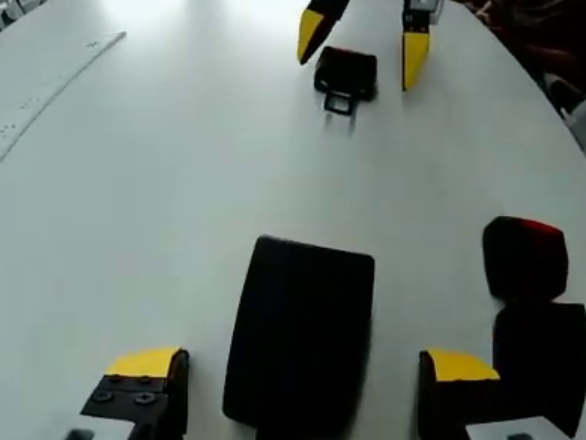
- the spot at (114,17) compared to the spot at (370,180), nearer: spot at (370,180)
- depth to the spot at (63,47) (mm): 304
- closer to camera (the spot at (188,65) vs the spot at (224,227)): spot at (224,227)
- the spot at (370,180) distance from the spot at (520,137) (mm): 181
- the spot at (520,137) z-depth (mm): 238
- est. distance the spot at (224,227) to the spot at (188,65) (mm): 186
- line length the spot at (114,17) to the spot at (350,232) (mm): 475
